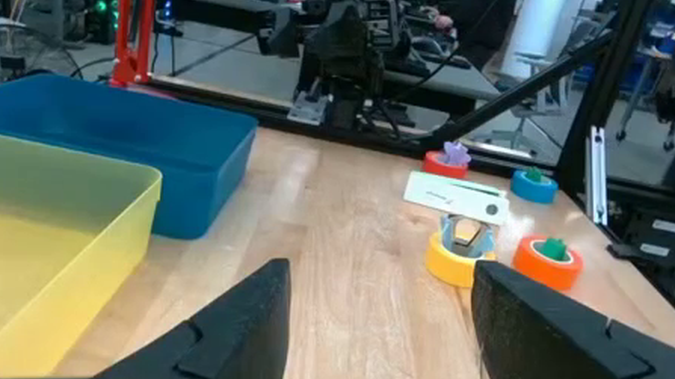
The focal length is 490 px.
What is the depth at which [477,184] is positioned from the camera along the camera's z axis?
667 millimetres

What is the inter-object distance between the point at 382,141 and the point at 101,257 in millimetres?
517

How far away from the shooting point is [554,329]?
2.80 inches

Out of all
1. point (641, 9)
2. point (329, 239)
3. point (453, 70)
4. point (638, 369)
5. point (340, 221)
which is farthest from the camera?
point (453, 70)

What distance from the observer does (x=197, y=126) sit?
564mm

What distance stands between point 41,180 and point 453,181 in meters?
0.48

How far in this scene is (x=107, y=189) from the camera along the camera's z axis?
15.26 inches

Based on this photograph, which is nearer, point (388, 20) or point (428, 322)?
point (428, 322)

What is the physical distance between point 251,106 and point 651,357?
2.542ft

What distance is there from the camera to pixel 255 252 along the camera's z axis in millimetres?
427

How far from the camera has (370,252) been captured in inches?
18.40

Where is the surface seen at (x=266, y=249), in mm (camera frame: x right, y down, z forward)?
(-63, 53, 433)

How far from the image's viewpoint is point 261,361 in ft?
0.26

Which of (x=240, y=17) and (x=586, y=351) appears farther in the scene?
(x=240, y=17)

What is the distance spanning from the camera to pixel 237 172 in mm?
502

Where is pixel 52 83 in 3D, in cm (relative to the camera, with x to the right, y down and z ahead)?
(-32.1, -11.9, 54.3)

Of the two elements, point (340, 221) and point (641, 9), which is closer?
point (340, 221)

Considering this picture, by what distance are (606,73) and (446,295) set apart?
1.524 feet

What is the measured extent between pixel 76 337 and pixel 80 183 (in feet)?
0.47

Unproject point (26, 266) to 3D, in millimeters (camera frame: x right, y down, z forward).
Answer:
(-223, 55, 345)

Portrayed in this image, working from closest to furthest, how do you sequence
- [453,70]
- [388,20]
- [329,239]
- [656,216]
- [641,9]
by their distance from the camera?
[329,239] → [388,20] → [641,9] → [656,216] → [453,70]

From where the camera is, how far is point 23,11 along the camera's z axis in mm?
3199

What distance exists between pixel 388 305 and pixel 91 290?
0.713ft
